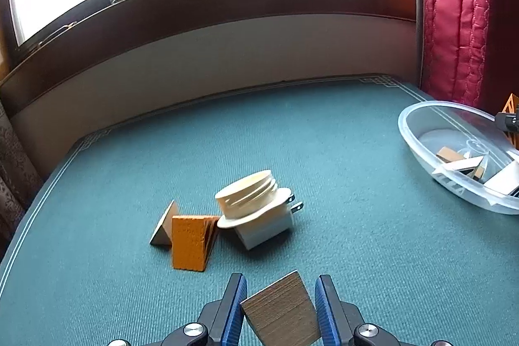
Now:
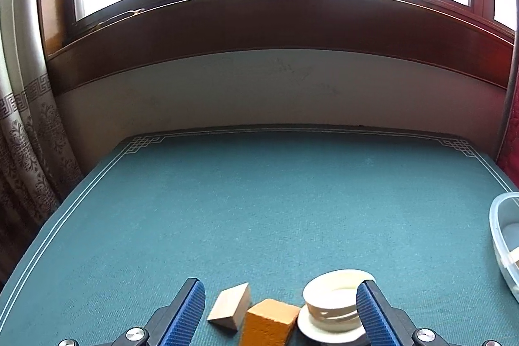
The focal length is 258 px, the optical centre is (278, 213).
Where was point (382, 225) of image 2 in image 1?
[296, 146]
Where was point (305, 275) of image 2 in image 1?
hidden
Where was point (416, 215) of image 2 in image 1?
[329, 134]
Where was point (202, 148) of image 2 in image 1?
[143, 128]
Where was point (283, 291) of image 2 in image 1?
[209, 208]
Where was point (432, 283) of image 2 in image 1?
[345, 181]
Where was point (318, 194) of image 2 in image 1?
[239, 136]
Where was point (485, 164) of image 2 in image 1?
[407, 90]
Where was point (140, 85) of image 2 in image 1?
[83, 88]
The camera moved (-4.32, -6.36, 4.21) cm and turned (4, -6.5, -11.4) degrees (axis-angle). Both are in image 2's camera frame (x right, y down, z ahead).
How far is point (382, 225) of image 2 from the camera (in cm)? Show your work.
Match in image 1: (296, 146)
Lens distortion: too large to triangulate
Estimated depth ≈ 26.3 cm
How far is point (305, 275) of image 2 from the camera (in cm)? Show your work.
Match in image 1: hidden, so can't triangulate
Estimated depth ≈ 22.1 cm
